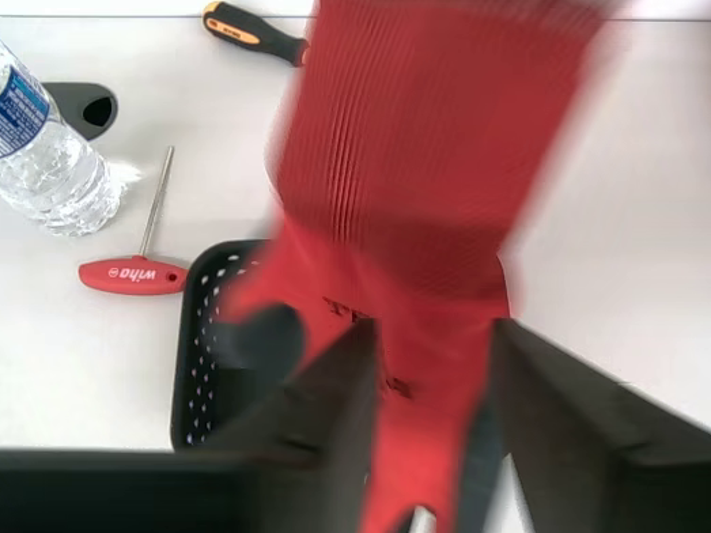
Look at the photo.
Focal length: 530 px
Measured from the camera, the surface at (275, 90) is 45.3 centimeters away.
In this image, the depth of the surface at (105, 276) is roughly 38.1 centimeters.
From the lens, the surface at (137, 245) is about 40.6 centimeters away.
From the viewpoint of this photo, the surface at (79, 148) is 35.9 centimeters away.
Out of the surface at (212, 84) and the surface at (22, 381), closest to the camera is the surface at (22, 381).
Going straight from the surface at (137, 245) to the surface at (105, 276) covers 3.7 centimeters.
The distance between the camera and the surface at (26, 394) comes out to 37.0 centimeters.
The distance of the surface at (275, 90) from the surface at (212, 84) is about 5.4 centimeters.
